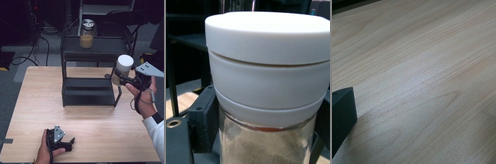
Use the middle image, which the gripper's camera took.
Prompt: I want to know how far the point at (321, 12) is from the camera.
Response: 170.9cm

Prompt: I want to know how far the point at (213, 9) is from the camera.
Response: 136.6cm

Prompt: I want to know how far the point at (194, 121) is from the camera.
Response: 7.0cm

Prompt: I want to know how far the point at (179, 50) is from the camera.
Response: 146.6cm

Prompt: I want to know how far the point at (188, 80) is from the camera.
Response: 167.2cm

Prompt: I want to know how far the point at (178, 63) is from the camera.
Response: 150.1cm

